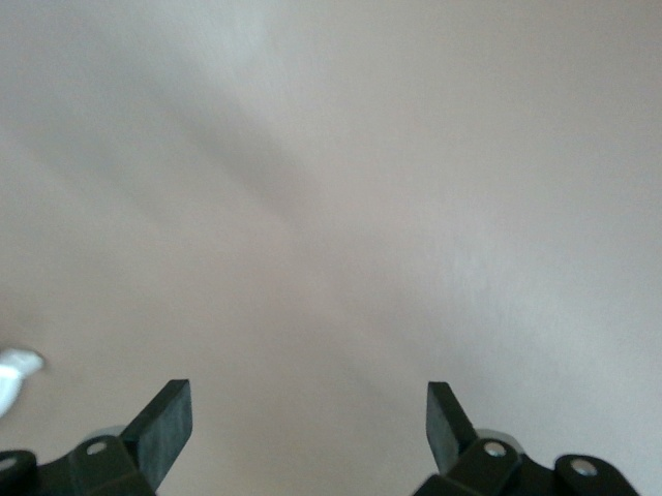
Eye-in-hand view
(1) please estimate depth for pixel 83,342
(Unit: mm) A rough figure will do.
Solution: 335 mm
(2) Find the real distance, not the image one, between pixel 67,151 and pixel 83,342. (Unit: mm) A rough figure will do.
Solution: 157 mm
(3) depth check: pixel 210,355 vs pixel 96,60, which is farther
Solution: pixel 210,355
(4) what depth is pixel 316,57 at
(Unit: mm) A rough figure will do.
Solution: 283 mm
(5) Tell me the distance from the viewpoint to pixel 324,123. (Unit: mm) A rough figure will do.
Solution: 293 mm
